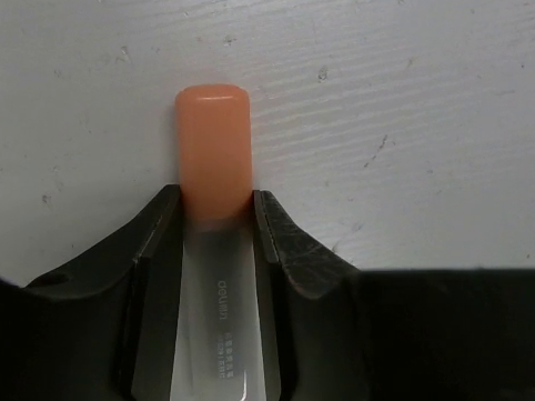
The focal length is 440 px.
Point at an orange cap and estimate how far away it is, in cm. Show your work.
Location: (212, 110)
Edge pixels: (211, 84), (216, 219)
Apparent size = √((216 − 211)² + (219 − 84)²) = 135 px
Real size ≈ 4.4 cm
Depth = focal length × real size / apparent size = 440 × 4.4 / 135 = 14.3 cm
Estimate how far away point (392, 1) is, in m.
0.152
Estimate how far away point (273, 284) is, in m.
0.070
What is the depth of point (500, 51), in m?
0.158
